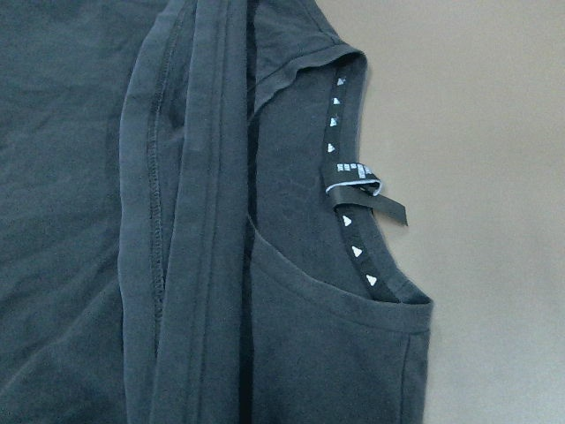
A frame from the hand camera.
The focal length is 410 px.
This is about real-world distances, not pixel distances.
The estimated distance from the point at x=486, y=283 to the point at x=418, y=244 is 47 millimeters.
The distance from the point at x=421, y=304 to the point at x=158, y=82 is 220 millimeters.
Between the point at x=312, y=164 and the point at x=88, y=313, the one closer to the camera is the point at x=88, y=313.
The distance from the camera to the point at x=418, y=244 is 258 millimeters.
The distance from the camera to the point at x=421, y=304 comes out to 235 millimeters.
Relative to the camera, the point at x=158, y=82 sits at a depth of 277 millimeters.
